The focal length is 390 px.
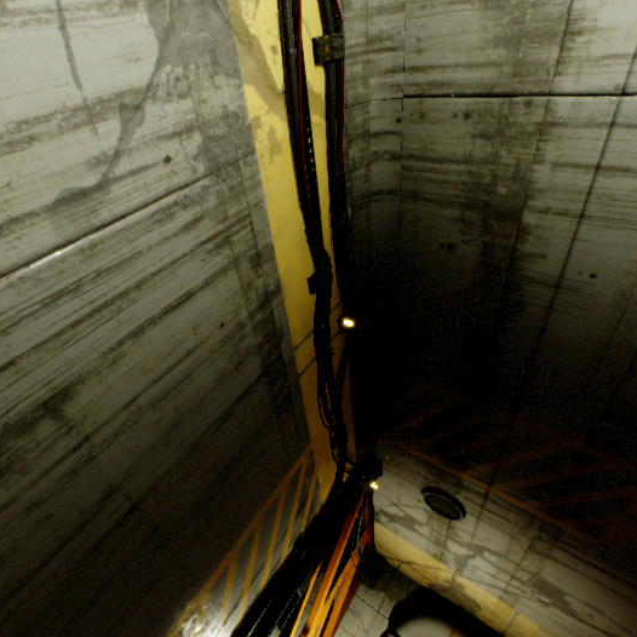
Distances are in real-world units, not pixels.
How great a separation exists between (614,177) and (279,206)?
2.81 metres

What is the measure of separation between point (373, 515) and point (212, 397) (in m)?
8.30

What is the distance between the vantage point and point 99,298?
2.25 meters

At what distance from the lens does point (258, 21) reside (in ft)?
8.56

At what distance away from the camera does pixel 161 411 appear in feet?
9.63

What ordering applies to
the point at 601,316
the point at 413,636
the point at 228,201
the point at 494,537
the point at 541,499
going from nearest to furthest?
the point at 228,201 → the point at 601,316 → the point at 541,499 → the point at 494,537 → the point at 413,636

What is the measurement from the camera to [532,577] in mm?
7594

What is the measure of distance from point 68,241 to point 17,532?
177 cm

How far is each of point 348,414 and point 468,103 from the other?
15.0ft

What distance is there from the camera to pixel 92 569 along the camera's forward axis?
111 inches

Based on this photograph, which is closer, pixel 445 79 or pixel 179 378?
pixel 179 378

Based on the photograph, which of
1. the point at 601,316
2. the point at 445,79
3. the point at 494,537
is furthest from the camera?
the point at 494,537

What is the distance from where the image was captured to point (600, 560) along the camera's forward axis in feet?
20.5

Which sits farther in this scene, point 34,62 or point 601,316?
point 601,316

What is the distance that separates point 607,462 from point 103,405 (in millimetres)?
5753

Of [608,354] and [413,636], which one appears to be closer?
[608,354]

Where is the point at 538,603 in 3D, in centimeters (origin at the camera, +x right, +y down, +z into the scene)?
(425, 556, 803)

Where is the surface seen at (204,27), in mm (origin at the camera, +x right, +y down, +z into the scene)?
(-710, -1791, 2287)

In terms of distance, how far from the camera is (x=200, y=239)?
2.75 m

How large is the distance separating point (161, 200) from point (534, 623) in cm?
1087

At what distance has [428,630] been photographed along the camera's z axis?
384 inches

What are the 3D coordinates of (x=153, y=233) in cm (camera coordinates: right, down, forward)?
(-107, -55, 242)

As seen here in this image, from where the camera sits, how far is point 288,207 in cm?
350
